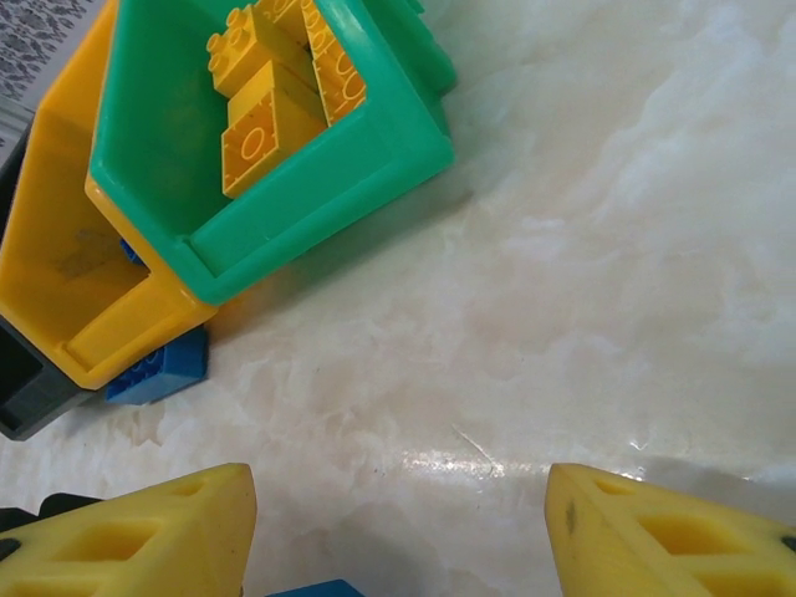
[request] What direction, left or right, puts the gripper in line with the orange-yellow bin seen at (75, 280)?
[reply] left
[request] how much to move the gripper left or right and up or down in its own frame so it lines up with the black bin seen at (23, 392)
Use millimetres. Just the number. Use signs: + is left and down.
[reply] (232, 107)
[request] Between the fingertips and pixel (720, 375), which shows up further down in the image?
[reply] the fingertips
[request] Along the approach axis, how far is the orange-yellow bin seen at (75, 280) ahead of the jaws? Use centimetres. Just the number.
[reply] 18.4
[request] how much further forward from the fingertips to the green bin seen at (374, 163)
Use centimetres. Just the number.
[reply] 8.5
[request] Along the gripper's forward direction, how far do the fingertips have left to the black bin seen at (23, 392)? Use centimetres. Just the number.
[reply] 17.8
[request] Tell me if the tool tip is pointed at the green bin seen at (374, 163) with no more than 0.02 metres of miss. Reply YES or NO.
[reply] NO
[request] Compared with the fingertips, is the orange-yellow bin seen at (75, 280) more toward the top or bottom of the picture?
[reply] top
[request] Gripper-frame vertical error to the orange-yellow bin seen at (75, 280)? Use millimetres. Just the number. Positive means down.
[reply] 35
